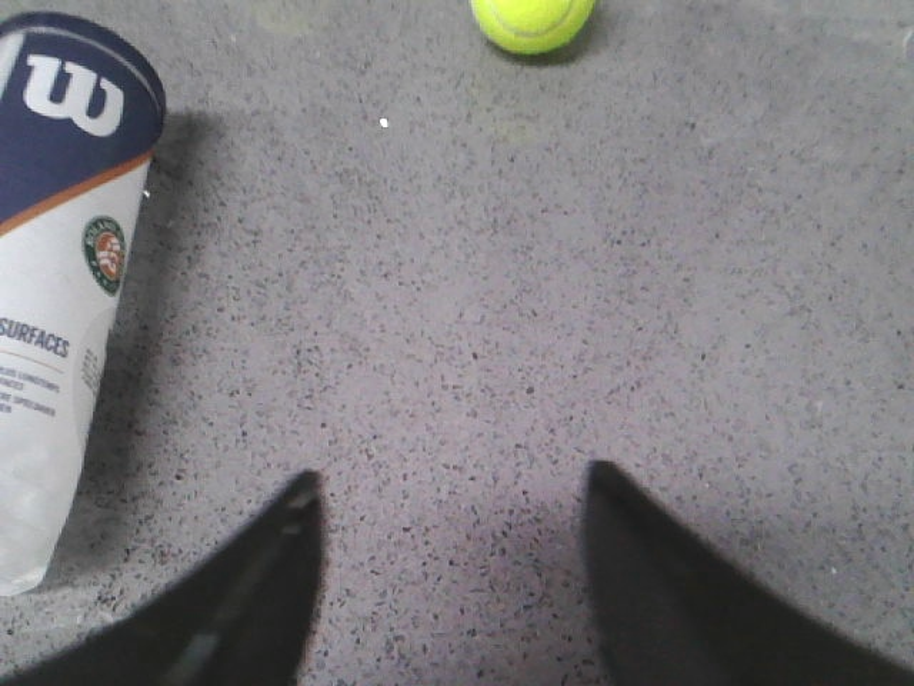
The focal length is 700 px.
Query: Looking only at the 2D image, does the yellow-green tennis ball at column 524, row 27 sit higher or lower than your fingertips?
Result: Higher
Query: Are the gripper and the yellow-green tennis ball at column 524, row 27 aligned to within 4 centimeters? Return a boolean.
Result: False
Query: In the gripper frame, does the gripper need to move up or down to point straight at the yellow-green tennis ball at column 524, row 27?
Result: Up
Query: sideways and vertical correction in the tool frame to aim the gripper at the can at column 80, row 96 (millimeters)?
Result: Left by 148 millimeters and up by 58 millimeters
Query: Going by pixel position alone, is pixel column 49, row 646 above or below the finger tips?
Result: Below
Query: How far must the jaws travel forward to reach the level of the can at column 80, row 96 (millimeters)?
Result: 189 millimeters
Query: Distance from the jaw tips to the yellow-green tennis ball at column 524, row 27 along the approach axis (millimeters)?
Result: 286 millimeters
